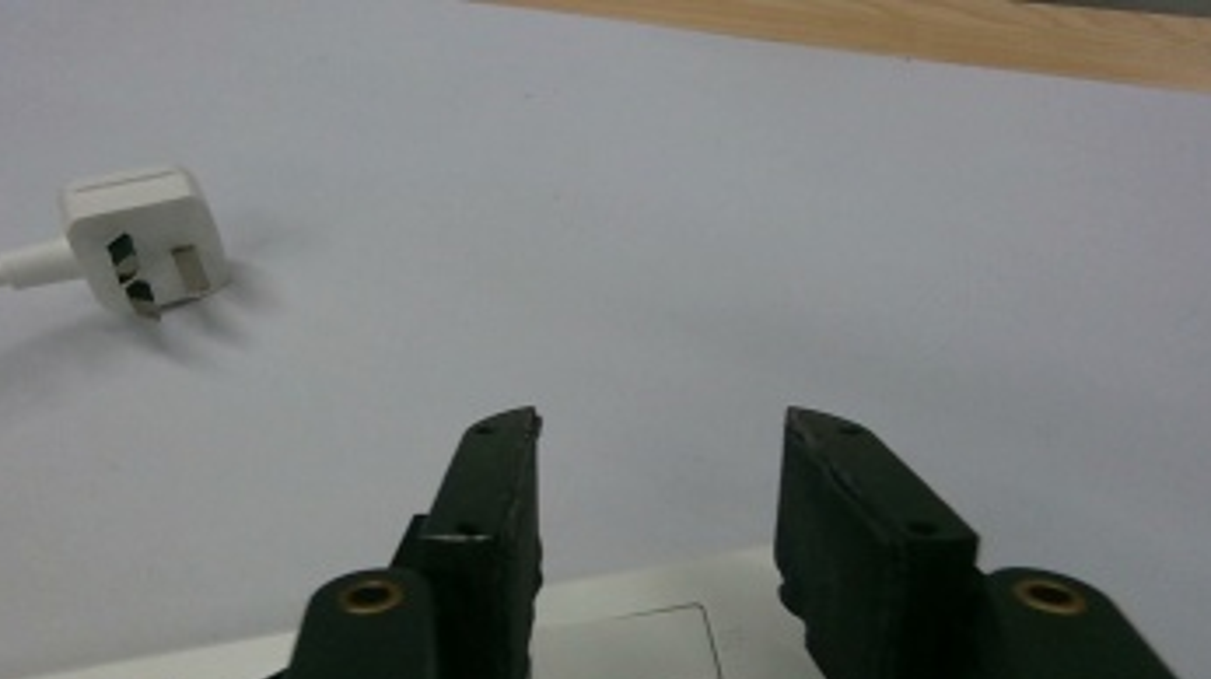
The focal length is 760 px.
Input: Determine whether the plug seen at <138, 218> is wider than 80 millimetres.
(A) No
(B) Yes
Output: (A)
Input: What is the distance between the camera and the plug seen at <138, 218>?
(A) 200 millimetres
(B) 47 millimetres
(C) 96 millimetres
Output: (A)
